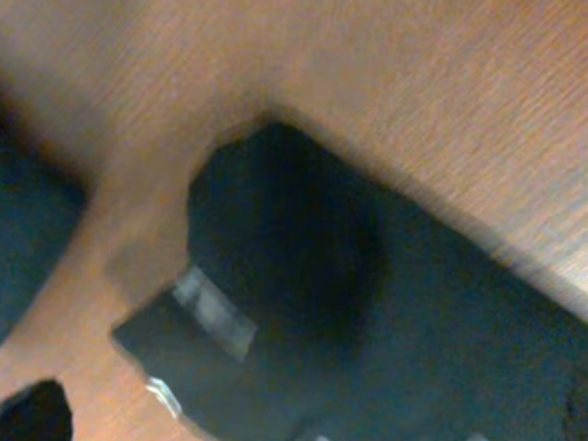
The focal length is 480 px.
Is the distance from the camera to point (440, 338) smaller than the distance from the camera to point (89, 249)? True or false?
true
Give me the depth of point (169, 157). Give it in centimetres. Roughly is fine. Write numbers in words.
twenty-four centimetres
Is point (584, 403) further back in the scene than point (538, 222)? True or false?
false
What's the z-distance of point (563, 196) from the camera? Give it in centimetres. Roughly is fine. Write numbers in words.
nineteen centimetres
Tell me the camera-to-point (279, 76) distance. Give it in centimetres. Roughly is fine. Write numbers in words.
twenty-two centimetres
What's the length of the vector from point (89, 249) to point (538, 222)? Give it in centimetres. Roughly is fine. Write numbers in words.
twenty-two centimetres
